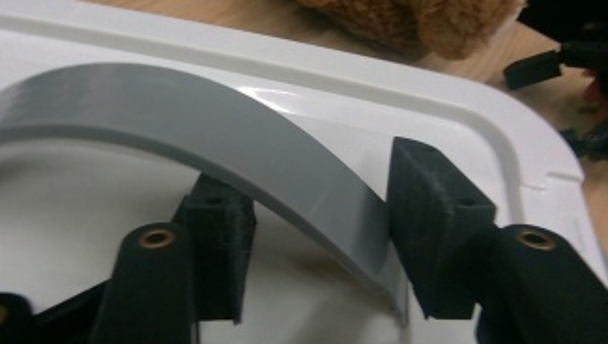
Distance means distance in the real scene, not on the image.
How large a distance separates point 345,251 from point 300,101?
2.86 inches

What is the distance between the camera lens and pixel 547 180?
13.4cm

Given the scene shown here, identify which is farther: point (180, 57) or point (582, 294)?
point (180, 57)

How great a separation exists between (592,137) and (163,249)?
29.3 cm

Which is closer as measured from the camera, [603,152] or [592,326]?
[592,326]

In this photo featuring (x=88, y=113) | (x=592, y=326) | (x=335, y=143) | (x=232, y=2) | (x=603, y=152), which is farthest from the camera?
(x=232, y=2)

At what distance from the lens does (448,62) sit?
1.213 feet

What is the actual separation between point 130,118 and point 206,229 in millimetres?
29

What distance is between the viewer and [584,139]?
0.889ft

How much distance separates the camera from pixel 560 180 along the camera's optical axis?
13.5cm

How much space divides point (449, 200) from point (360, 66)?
0.297ft

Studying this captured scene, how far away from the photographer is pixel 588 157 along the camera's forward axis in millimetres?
277

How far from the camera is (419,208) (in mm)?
83

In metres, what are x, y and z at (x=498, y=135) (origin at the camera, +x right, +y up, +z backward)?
(0.068, 0.013, -0.144)

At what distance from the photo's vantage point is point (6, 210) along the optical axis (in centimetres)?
11.5

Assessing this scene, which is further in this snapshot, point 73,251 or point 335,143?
point 335,143

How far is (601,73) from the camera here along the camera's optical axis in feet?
1.03

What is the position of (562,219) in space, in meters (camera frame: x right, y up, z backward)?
(0.077, -0.014, -0.125)

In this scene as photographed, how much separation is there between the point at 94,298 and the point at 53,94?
0.05 m

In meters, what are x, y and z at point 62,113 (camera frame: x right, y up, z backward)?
(-0.050, 0.012, -0.080)

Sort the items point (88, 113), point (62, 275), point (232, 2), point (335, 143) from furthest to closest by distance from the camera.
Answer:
point (232, 2)
point (335, 143)
point (62, 275)
point (88, 113)

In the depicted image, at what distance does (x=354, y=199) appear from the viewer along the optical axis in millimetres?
91

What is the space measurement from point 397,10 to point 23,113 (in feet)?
0.93
